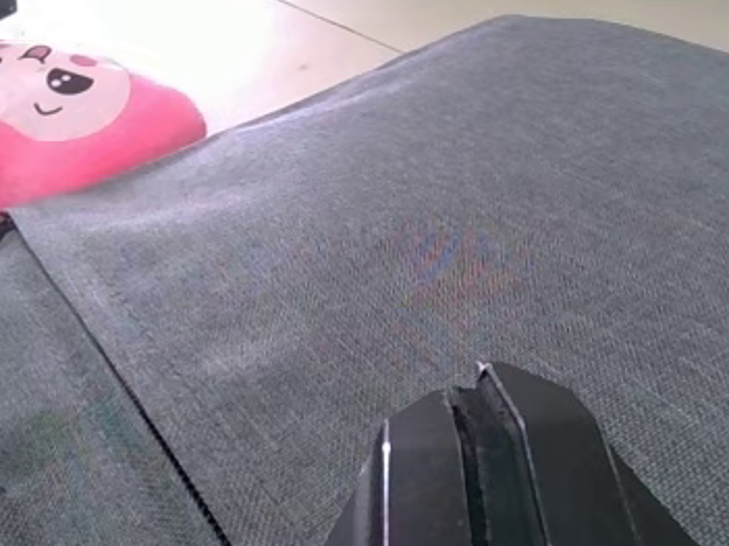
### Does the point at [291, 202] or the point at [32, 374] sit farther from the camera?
The point at [291, 202].

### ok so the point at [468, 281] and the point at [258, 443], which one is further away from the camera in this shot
The point at [468, 281].

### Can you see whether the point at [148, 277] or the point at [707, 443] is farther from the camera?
The point at [148, 277].

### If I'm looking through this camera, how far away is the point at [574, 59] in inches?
9 in.

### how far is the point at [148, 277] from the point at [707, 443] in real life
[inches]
4 in.

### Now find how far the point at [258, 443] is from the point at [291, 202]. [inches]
3 in.

